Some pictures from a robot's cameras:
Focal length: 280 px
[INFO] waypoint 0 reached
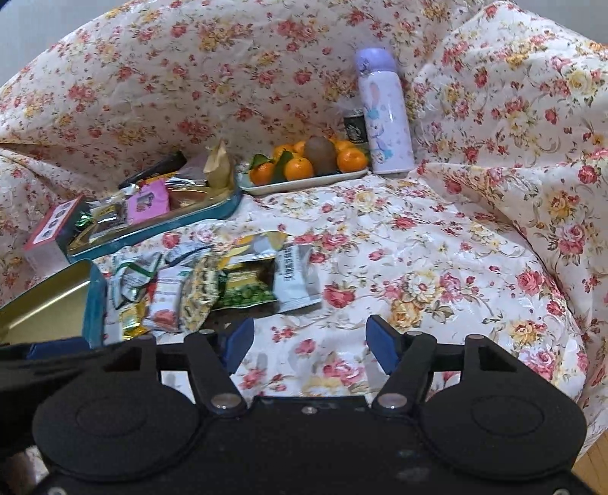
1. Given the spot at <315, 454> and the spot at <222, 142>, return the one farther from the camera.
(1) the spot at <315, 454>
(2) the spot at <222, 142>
2
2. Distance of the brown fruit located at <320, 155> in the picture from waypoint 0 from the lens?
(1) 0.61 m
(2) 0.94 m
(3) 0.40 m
3
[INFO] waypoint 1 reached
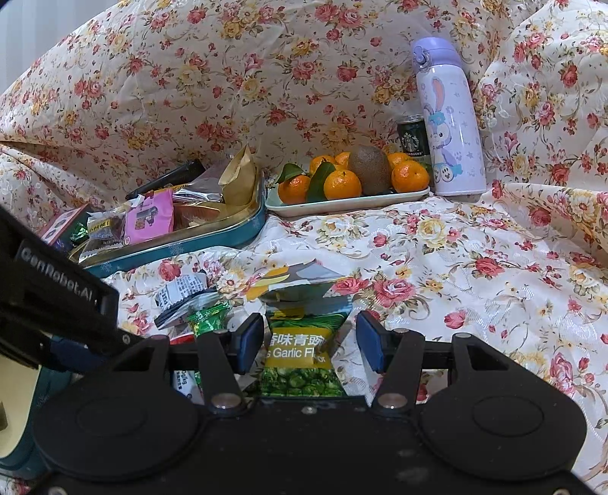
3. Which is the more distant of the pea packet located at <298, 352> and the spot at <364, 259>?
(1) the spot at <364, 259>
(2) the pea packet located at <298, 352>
1
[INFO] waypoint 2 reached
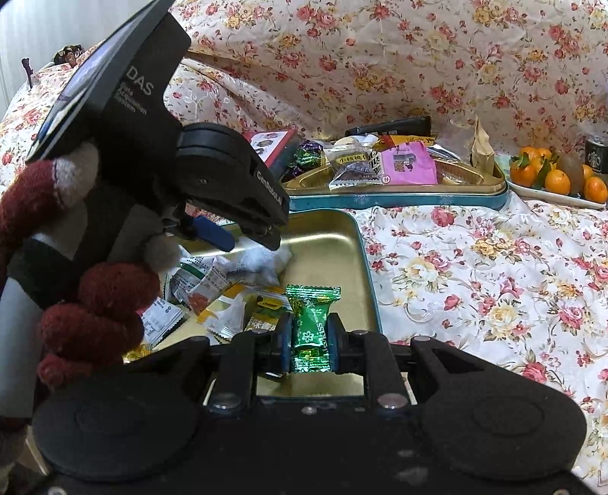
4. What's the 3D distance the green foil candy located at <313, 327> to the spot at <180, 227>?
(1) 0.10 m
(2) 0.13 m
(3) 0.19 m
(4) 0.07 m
2
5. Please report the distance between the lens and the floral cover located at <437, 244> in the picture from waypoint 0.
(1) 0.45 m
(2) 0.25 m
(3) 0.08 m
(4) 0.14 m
2
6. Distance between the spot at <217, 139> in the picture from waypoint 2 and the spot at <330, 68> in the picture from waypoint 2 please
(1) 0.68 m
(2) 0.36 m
2
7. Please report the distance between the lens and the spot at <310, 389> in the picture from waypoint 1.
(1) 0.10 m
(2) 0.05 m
1
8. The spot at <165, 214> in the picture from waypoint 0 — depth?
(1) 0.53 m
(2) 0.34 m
2
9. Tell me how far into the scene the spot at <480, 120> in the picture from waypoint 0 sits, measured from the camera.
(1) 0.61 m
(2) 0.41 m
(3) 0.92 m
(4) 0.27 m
4
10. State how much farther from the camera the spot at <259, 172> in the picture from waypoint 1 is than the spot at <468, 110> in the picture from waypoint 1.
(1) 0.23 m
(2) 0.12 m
2
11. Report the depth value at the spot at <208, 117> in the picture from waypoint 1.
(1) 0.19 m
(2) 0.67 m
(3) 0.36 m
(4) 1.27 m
3
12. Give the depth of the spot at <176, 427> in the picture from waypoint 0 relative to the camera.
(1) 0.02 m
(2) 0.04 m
2
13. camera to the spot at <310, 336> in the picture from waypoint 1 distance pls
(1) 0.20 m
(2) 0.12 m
2
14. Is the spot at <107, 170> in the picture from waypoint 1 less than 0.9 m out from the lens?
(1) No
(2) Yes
2
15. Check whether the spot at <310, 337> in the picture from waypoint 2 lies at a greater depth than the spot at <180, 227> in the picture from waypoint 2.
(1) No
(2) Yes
1
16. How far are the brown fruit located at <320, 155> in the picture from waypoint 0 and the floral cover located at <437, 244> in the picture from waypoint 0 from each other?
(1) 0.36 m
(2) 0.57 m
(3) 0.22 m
3
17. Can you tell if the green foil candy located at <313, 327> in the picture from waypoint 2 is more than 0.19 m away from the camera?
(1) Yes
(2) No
2
